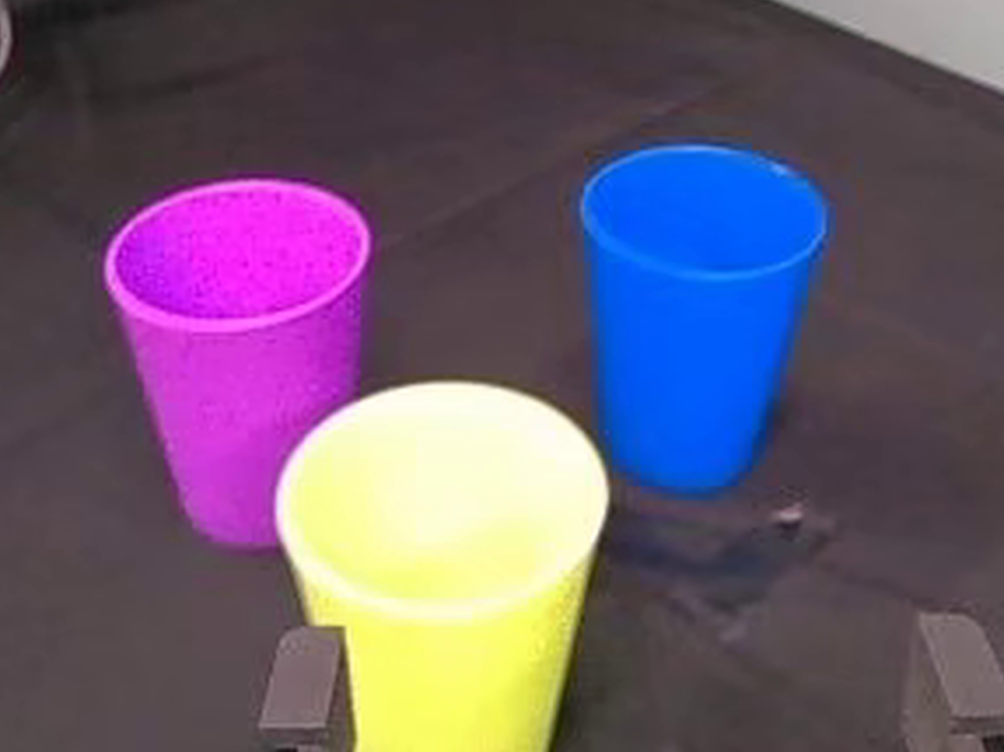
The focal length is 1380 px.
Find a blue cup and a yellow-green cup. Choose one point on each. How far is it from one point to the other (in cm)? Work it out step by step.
Blue cup: pixel (704, 239), depth ≈ 40.4 cm
Yellow-green cup: pixel (439, 501), depth ≈ 30.3 cm
Difference in the image plane ≈ 9.0 cm
Depth difference = 40.4 − 30.3 = 10.1 cm
Straight-line distance = √(difference in the image plane² + depth difference²) = √(9.0² + 10.1²) = 13.5 cm
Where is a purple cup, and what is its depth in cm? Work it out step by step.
Location: (236, 278)
Edge pixels: (237, 180), (237, 543)
Size in the image = 543 − 180 = 363 px
Real size ≈ 9.6 cm
Distance = focal length × real size / size in the image = 1380 × 9.6 / 363 = 36.5 cm
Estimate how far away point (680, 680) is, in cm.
33.5
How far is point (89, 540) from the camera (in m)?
0.368
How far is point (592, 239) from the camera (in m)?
0.354
